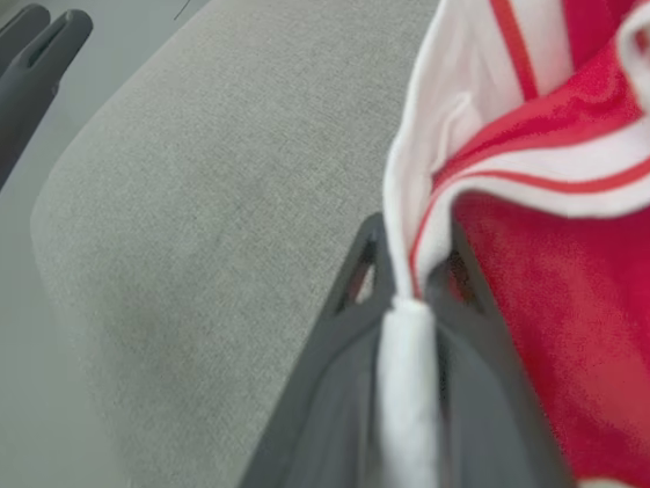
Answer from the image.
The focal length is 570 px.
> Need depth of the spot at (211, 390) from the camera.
approximately 10 in
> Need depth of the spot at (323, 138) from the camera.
approximately 12 in
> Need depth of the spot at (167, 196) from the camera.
approximately 14 in
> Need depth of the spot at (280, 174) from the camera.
approximately 12 in
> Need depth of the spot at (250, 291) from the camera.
approximately 11 in
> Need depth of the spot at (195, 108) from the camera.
approximately 16 in
